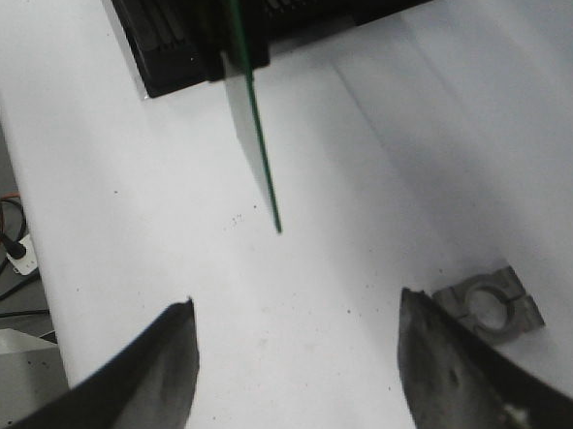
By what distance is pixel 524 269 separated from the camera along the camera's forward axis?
0.298m

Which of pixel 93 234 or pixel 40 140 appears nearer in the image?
pixel 93 234

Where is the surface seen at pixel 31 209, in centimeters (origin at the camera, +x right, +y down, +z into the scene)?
(-16.9, -0.3, 32.1)

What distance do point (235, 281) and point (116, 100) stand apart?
0.168m

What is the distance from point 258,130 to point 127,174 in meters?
0.183

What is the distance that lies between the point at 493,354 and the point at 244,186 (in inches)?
9.98

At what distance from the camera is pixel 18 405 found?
0.585m

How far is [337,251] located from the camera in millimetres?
306

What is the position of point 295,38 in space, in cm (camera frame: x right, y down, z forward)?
(0.7, -14.1, 37.7)

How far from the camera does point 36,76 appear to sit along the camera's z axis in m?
0.367

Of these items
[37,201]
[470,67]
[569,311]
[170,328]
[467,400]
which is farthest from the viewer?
[470,67]

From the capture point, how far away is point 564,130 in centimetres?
33.7

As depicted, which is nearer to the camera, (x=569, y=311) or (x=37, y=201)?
(x=569, y=311)

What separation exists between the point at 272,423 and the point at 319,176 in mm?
157

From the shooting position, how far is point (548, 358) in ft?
0.909

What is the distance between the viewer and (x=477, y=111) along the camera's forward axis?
1.135ft

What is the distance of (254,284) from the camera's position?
29.9cm

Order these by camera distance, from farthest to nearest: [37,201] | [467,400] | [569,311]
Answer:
[37,201]
[569,311]
[467,400]

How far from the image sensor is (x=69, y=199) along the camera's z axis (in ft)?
1.064

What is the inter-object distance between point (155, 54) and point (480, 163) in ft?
0.788

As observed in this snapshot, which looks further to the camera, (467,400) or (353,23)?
(353,23)

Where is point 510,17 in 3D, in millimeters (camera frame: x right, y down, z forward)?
(180, -159, 379)

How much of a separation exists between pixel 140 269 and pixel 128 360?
0.225 meters
